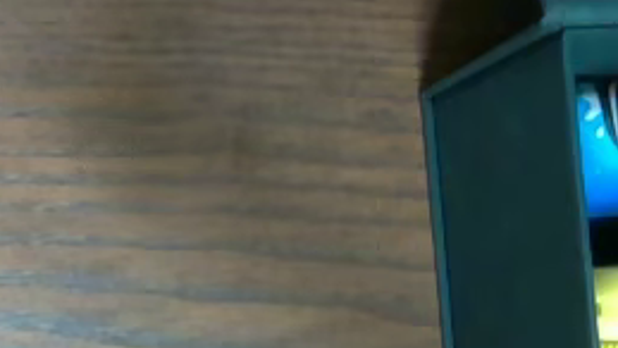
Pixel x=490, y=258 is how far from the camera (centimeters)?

About 23.9cm

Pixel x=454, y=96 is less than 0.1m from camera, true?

No

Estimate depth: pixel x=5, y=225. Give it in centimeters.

About 23.7cm

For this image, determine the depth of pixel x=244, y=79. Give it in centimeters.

About 26.1cm

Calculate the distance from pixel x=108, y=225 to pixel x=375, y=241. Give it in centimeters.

About 9.0cm

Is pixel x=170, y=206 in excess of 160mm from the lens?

Yes

